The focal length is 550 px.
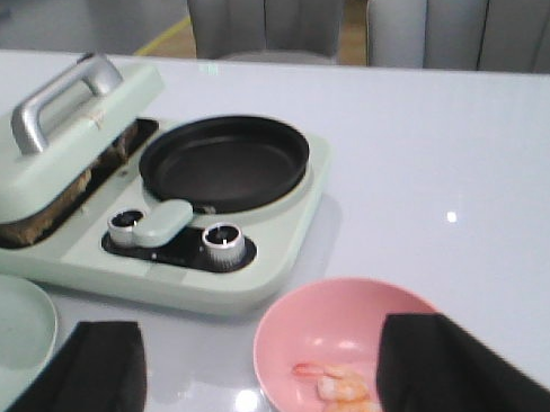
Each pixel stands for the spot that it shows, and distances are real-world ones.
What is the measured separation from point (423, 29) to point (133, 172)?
2.979 ft

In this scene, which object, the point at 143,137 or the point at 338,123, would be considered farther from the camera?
the point at 338,123

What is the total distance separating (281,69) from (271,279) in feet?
1.837

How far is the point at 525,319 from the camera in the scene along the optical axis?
0.452 m

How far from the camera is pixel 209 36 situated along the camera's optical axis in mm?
1713

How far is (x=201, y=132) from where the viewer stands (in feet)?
1.910

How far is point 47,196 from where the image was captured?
0.433 meters

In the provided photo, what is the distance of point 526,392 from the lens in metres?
0.076

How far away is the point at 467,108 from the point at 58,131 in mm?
525

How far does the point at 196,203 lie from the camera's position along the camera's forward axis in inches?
18.64

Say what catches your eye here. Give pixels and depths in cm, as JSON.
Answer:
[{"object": "pink bowl", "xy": [310, 331], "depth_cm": 40.6}]

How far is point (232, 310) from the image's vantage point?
42.0cm

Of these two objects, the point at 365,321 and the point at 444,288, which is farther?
the point at 444,288

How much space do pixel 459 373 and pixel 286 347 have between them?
0.319 m

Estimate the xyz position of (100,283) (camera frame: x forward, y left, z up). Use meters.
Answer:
(0.441, 0.140, -0.062)

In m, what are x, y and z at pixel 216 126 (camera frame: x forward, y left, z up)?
(0.585, 0.062, 0.084)

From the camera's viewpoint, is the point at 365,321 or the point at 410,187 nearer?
the point at 365,321

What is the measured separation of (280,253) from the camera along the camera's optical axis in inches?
17.11
